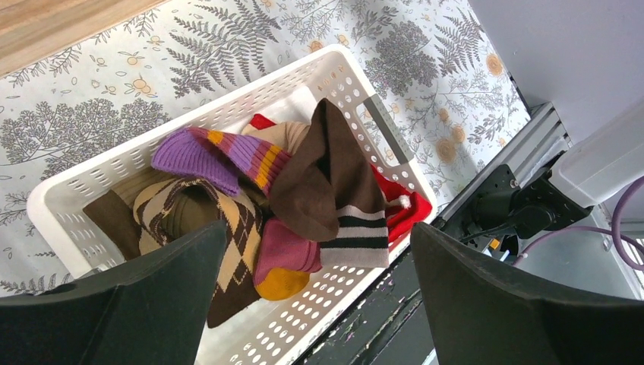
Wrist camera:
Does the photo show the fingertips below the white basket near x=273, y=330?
no
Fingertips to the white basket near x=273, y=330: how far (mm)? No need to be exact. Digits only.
204
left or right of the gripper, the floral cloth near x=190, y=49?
left
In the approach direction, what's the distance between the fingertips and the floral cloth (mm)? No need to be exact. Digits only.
253
